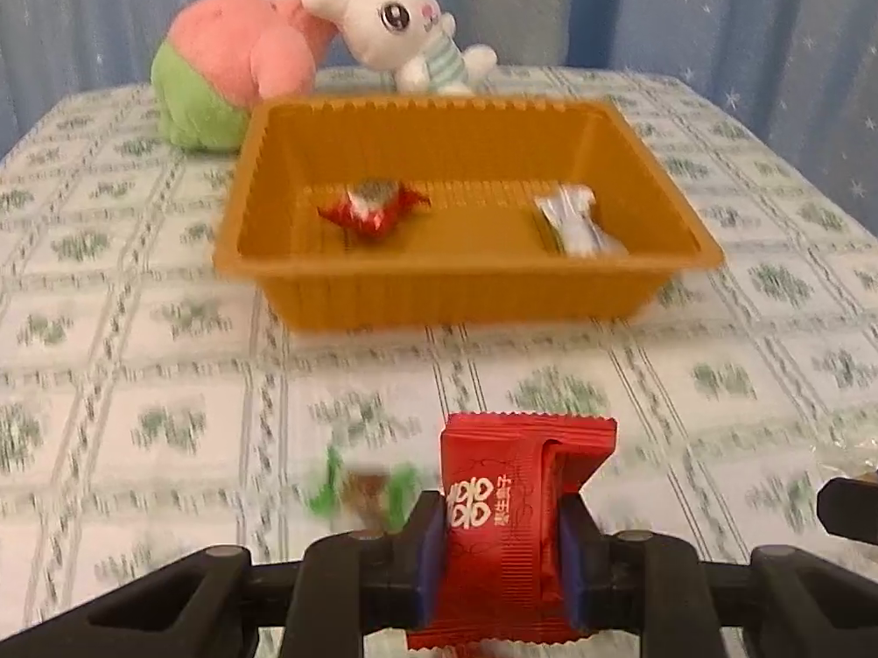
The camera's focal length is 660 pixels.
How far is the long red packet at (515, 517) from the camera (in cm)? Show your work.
Real size ≈ 5.3 cm
Edges: (495, 639), (532, 415)
Size in pixels = √((532 − 495)² + (639 − 415)²) = 227 px
Depth = focal length × real size / size in pixels = 660 × 5.3 / 227 = 15.4 cm
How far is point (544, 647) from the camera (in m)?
0.240
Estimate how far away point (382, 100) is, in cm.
45.2
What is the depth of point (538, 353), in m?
0.370
